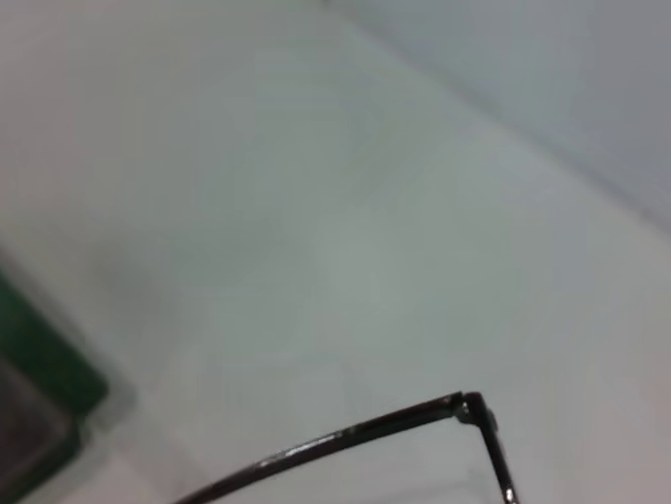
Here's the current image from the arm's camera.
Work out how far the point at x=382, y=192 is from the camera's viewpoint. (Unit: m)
0.413
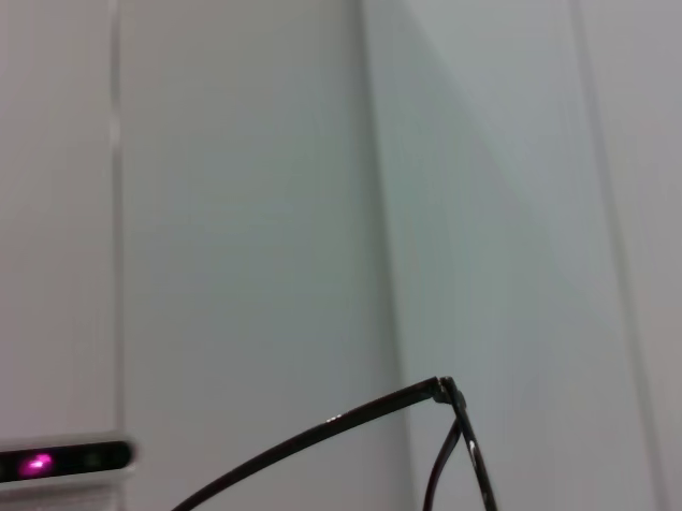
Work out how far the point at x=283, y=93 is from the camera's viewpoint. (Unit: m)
0.820
